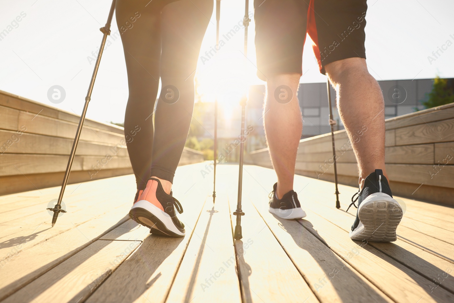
Prompt: The white rubber sole at (154, 218) is how far from the camera (inches)?
Response: 31.8 inches

Prompt: What is the depth value of the walking shoe at (376, 211) (inches)?
Response: 30.2 inches

